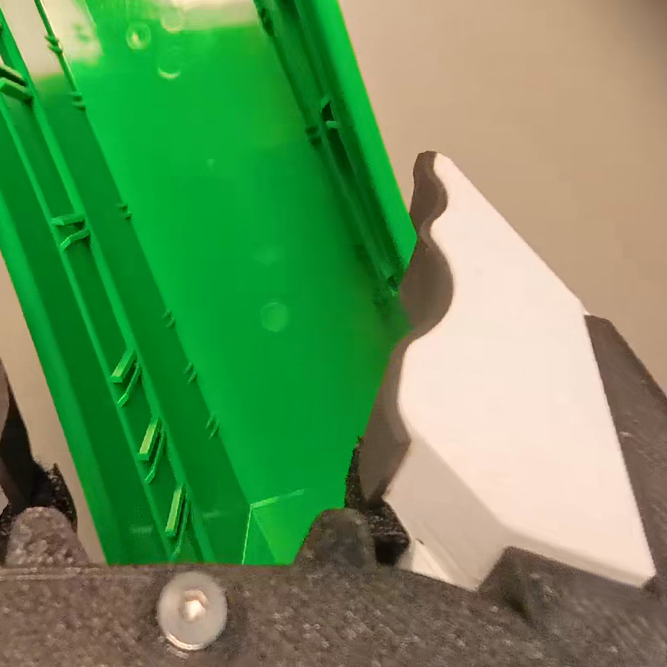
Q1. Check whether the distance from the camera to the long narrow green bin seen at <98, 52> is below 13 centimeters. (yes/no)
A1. no

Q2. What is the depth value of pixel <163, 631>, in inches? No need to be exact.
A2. around 2 inches

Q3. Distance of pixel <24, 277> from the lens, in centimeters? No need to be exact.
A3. around 12 centimeters

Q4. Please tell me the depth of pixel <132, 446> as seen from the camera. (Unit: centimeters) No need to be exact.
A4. around 16 centimeters

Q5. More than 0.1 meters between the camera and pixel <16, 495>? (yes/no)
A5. no

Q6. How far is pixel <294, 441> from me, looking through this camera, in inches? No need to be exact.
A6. around 10 inches

